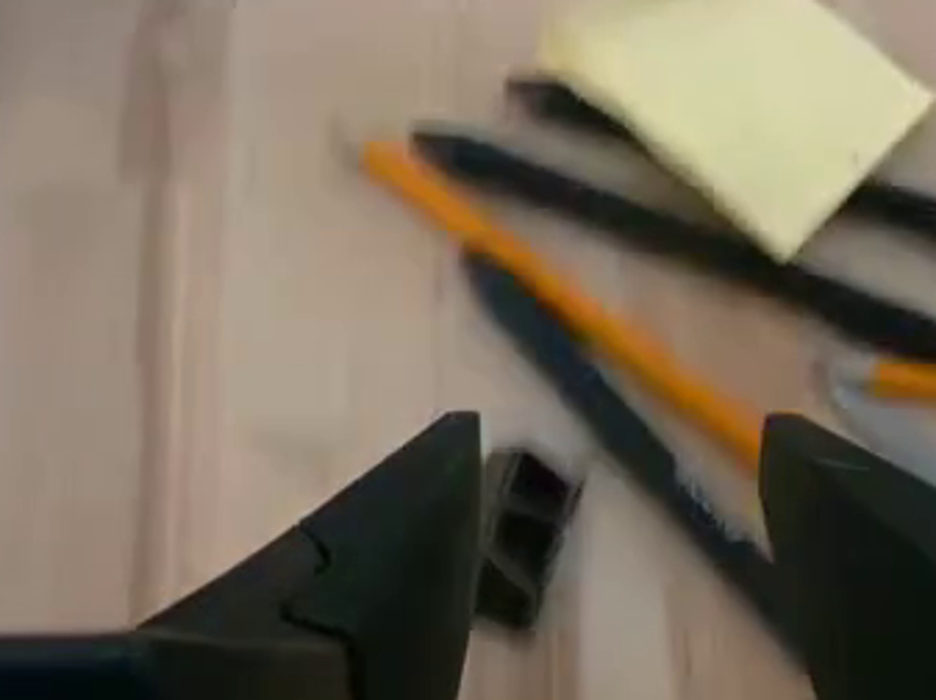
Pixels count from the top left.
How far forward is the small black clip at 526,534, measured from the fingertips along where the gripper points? 6.5 cm
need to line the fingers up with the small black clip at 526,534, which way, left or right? left
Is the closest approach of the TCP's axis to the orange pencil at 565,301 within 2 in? yes
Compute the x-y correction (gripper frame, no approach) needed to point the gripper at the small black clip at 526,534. 1.4 cm to the left, 5.7 cm down
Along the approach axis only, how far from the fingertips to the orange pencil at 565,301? 10.2 cm
